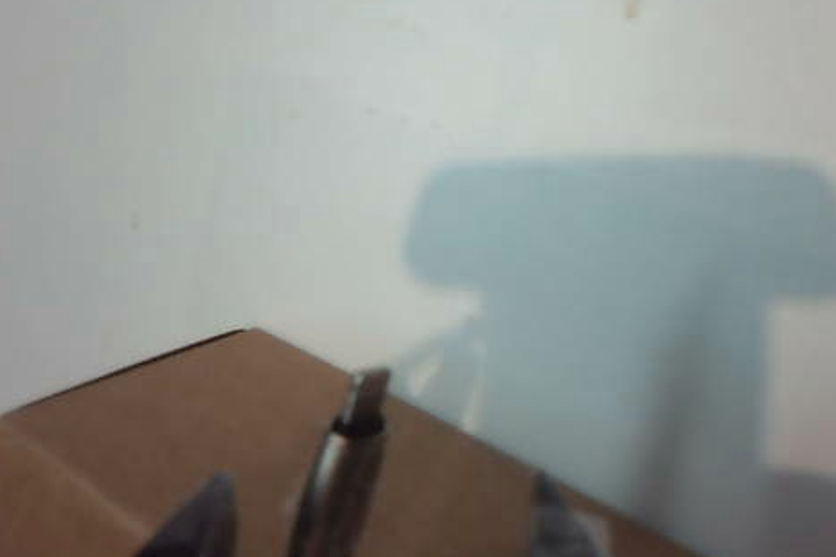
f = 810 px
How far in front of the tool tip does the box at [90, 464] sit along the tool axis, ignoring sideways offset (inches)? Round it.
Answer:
~1 inch.
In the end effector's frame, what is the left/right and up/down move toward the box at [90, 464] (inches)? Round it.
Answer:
It's 2 inches to the left and 1 inch down in the gripper's frame.
